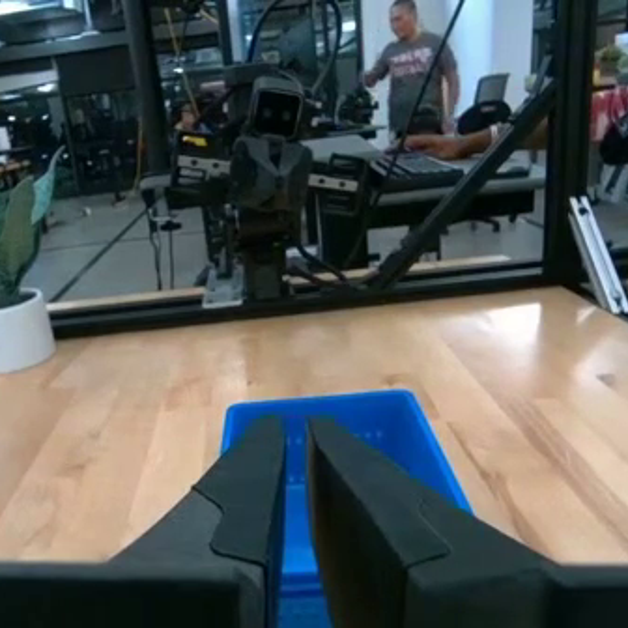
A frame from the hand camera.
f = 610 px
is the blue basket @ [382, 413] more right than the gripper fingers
yes
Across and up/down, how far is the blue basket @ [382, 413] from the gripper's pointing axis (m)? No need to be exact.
Right 0.08 meters and down 0.11 meters.
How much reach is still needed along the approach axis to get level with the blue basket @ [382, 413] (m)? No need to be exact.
Approx. 0.23 meters.
